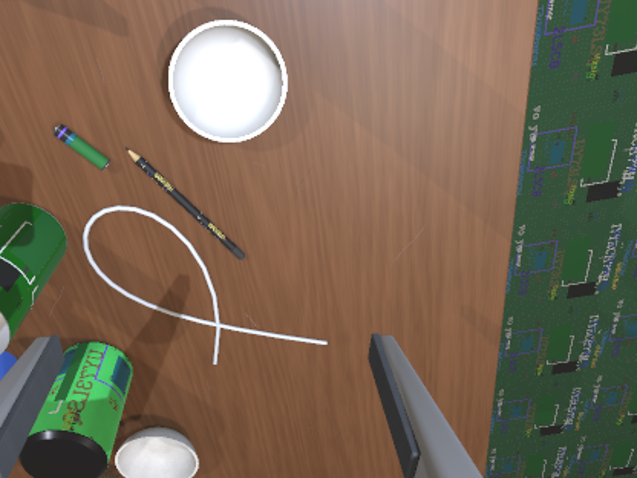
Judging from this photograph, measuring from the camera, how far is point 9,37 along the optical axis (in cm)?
29.4

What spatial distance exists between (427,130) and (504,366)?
5.647ft

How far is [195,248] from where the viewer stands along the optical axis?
40.1 cm

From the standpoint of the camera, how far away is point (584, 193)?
151.6 cm

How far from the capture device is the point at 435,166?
0.39 metres

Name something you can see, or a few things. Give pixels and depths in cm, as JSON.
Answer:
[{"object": "bowl", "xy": [227, 80], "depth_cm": 32.8}, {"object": "battery", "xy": [81, 146], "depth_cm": 33.0}, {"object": "pen", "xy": [186, 204], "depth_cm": 37.0}]

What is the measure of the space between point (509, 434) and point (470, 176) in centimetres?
203.2

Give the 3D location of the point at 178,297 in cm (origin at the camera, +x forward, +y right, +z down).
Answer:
(42.5, -13.4, 5.6)

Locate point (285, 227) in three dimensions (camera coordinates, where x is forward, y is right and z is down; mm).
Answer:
(403, -30, -10)

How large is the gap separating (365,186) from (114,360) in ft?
0.95

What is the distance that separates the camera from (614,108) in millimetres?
1384

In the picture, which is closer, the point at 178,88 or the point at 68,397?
the point at 178,88

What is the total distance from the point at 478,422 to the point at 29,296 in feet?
1.66

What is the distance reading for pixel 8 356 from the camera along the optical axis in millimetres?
428

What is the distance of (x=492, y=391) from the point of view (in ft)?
1.80

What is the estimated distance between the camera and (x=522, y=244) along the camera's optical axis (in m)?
1.58
